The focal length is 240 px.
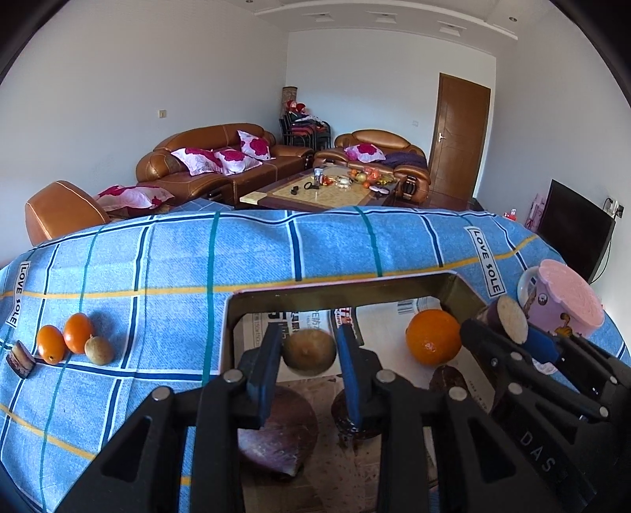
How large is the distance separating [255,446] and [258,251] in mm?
161

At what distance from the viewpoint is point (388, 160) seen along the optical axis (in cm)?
285.4

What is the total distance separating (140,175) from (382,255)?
7.870 ft

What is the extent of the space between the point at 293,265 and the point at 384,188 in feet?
5.445

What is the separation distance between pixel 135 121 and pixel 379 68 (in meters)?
3.533

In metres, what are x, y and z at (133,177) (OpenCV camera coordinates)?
(-1.693, -0.895, 1.761)

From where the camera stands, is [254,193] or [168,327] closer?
[168,327]

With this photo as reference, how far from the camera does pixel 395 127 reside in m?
3.196

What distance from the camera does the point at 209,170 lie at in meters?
1.810

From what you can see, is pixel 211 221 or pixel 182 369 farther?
pixel 211 221

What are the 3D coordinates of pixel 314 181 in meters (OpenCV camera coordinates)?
(0.045, -0.606, 1.581)

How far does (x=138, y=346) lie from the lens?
161 millimetres

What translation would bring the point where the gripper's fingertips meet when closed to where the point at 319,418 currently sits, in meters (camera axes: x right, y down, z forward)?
(0.007, 0.060, 0.003)

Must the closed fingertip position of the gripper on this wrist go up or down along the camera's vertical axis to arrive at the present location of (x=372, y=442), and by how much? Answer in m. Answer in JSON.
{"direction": "down", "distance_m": 0.072}

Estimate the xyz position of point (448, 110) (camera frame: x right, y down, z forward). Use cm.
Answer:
(221.0, -251.5, 272.1)

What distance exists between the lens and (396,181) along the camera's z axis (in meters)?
1.950

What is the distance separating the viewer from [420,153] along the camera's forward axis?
2939mm

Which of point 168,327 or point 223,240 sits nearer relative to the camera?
point 168,327

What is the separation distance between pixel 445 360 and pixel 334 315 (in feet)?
0.324

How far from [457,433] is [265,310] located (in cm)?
15.7

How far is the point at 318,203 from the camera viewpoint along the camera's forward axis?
1307 mm

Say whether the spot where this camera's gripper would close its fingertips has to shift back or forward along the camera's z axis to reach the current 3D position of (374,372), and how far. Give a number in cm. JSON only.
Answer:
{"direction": "back", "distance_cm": 5.0}

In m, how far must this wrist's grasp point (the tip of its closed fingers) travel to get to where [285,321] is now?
0.060

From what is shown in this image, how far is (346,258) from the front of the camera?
22.4cm

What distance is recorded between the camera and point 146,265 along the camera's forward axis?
0.194m

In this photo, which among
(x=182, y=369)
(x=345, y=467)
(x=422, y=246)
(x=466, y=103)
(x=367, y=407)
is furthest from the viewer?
(x=466, y=103)

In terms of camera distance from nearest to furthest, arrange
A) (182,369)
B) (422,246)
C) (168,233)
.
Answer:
(182,369)
(168,233)
(422,246)
